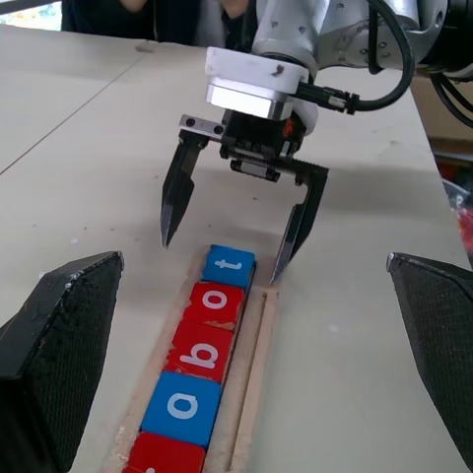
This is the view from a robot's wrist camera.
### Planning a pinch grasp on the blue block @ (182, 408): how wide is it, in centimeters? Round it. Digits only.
3

